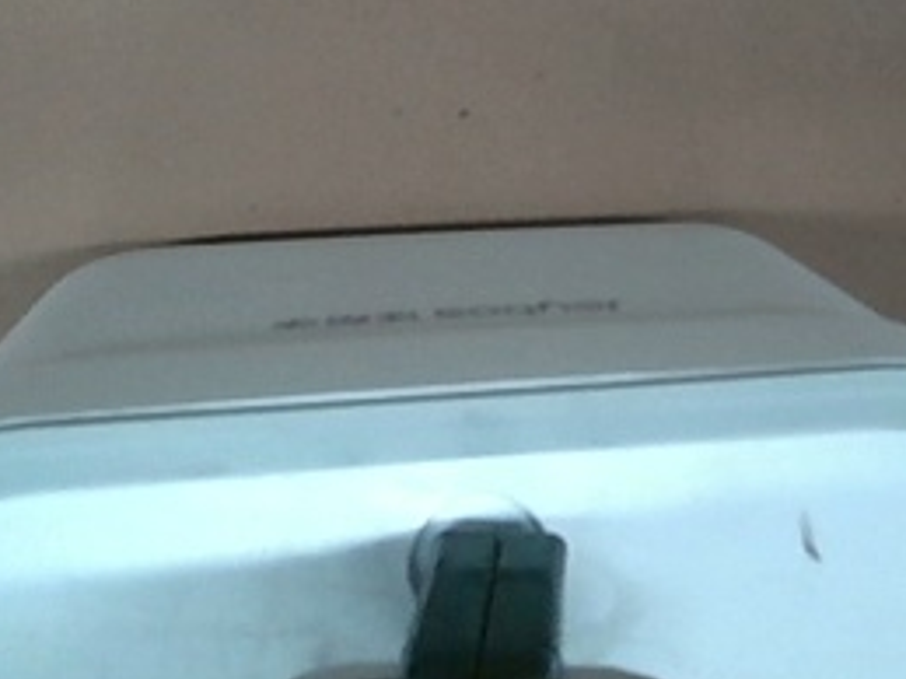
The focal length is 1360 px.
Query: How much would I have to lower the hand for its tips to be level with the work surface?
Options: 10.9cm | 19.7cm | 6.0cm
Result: 10.9cm
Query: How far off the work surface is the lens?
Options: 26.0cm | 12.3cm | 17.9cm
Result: 26.0cm
